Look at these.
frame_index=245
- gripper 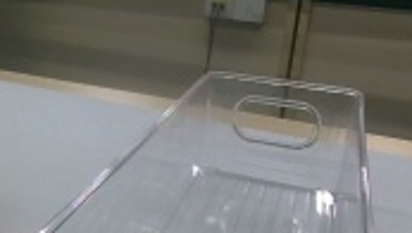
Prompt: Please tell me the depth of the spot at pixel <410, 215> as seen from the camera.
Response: 351 mm

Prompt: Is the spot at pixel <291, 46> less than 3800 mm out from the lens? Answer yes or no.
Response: yes

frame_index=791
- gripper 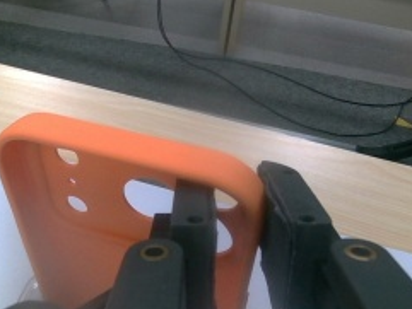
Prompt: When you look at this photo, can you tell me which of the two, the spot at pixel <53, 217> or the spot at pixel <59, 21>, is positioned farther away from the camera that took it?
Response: the spot at pixel <59, 21>

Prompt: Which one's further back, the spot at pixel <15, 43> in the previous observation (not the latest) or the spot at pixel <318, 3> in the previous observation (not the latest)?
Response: the spot at pixel <15, 43> in the previous observation (not the latest)

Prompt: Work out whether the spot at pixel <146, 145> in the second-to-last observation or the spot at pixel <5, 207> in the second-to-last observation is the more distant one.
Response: the spot at pixel <5, 207> in the second-to-last observation

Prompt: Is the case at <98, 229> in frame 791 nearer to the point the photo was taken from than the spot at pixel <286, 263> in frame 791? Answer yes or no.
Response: no

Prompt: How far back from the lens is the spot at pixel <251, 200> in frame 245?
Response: 340 mm

